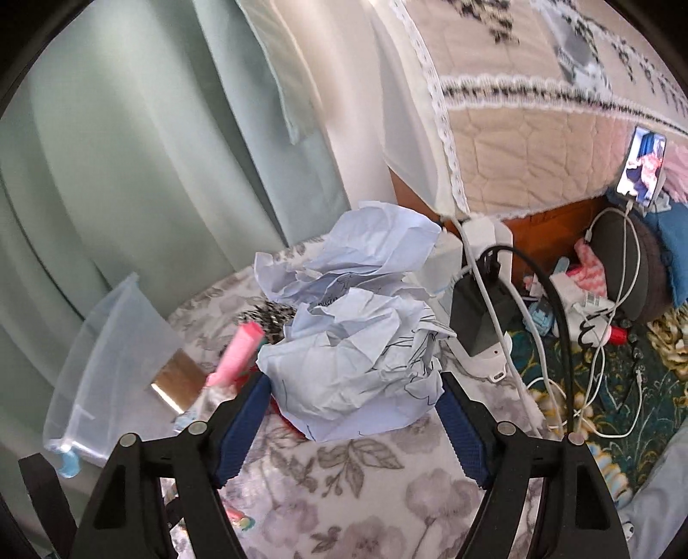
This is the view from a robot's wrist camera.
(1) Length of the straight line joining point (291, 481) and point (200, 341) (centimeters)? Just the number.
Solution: 29.9
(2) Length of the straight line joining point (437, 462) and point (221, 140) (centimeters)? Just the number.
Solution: 45.6
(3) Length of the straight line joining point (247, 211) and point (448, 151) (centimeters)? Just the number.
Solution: 31.4
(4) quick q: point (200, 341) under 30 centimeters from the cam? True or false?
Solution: false
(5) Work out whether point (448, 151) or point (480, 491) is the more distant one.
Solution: point (448, 151)
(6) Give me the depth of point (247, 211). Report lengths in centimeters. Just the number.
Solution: 39.0
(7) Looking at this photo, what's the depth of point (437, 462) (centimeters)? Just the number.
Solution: 18.4
